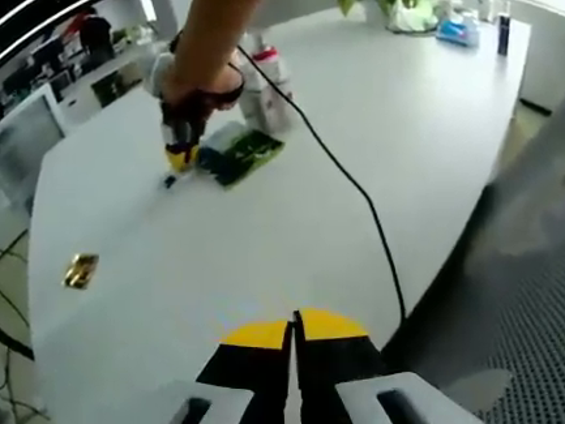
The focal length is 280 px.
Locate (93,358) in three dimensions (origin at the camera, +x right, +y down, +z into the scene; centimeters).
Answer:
(-22.3, 17.9, 23.7)

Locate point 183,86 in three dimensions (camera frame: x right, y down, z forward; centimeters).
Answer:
(-12.1, -14.8, 29.4)

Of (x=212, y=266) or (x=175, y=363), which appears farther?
(x=212, y=266)

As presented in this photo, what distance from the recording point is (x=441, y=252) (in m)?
0.245

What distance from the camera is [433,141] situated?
353 mm

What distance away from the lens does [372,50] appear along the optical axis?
0.658 metres

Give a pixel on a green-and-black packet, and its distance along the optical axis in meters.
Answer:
(244, 153), 0.417 meters

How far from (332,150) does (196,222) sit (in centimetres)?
21.2

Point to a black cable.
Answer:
(367, 197)

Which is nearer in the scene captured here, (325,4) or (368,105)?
(368,105)

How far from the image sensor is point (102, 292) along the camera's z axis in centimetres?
29.9

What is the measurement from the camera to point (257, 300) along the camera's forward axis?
0.857 feet

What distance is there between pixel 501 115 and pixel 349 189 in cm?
34.3

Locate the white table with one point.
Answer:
(418, 133)

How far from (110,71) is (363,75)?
2255mm

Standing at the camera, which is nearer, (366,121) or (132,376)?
(132,376)

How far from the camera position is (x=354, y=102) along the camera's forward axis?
18.30 inches

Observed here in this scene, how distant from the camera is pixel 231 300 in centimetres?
26.7

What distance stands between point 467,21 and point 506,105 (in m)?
0.510

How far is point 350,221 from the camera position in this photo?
0.299m
